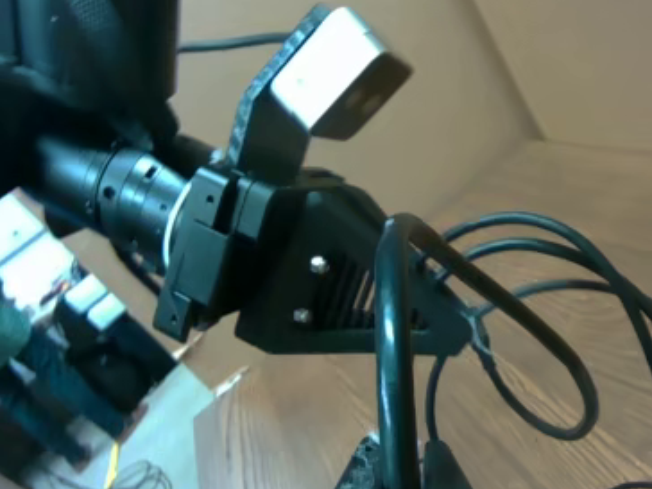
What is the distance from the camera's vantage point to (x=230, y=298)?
0.727ft

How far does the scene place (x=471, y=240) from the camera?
0.920m

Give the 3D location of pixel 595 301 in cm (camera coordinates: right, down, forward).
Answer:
(30.6, 6.5, 62.3)

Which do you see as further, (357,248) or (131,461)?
(131,461)

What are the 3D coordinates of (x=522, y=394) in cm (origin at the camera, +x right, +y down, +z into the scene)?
(20.6, 15.9, 58.6)

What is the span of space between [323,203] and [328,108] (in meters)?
0.034

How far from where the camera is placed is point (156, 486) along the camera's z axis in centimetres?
263.3

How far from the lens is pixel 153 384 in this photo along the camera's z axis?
11.475 ft

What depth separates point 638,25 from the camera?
2.151 ft

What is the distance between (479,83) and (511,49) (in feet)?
0.330

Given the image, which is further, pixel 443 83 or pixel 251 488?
pixel 443 83

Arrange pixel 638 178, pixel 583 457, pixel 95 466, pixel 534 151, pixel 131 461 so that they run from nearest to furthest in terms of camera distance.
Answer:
pixel 583 457 < pixel 638 178 < pixel 534 151 < pixel 131 461 < pixel 95 466

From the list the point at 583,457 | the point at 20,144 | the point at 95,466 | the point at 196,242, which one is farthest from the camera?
the point at 95,466

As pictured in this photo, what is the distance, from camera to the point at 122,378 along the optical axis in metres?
3.404

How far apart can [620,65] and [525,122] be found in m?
0.357

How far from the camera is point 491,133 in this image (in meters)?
1.080

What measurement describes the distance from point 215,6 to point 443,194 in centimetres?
49.9

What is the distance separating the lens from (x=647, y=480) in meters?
0.426

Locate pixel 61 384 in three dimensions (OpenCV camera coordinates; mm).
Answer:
(-1357, 732, 3263)

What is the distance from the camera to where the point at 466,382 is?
2.162ft

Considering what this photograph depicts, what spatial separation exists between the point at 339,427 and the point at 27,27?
62.0cm

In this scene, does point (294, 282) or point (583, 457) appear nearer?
point (294, 282)

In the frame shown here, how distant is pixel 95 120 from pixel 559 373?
498 millimetres
